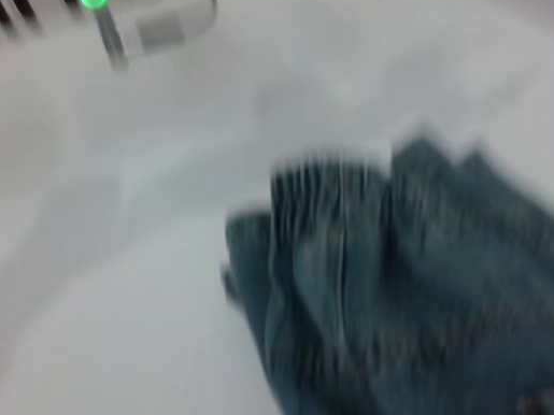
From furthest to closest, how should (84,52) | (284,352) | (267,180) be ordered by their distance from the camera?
(84,52) > (267,180) > (284,352)

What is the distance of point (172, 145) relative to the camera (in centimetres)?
53.2

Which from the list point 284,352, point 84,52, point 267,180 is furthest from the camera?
point 84,52

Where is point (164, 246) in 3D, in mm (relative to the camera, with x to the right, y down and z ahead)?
(-78, 27, 453)

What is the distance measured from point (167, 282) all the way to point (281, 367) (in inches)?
4.94

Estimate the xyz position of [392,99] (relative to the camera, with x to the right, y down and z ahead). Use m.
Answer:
(0.090, -0.085, 0.507)

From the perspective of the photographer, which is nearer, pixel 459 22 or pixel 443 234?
pixel 443 234

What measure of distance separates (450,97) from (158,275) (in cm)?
25.3

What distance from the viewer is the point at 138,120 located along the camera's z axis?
56.7cm

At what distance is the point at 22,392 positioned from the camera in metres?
0.394

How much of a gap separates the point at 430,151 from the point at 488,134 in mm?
46

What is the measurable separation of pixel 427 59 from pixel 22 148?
357mm

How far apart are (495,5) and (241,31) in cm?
23.4

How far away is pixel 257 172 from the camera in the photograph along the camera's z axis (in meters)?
0.485

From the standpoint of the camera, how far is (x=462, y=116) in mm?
476

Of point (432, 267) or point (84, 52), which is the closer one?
point (432, 267)

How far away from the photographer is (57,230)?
0.491 meters

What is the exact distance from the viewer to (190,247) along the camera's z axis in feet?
1.465

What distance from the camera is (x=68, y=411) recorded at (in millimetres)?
377

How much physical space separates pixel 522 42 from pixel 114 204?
0.344 m

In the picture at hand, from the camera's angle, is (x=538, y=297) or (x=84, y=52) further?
(x=84, y=52)

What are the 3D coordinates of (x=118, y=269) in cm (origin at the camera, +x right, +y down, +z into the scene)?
(-10.8, 4.2, 44.8)

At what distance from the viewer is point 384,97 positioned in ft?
1.679
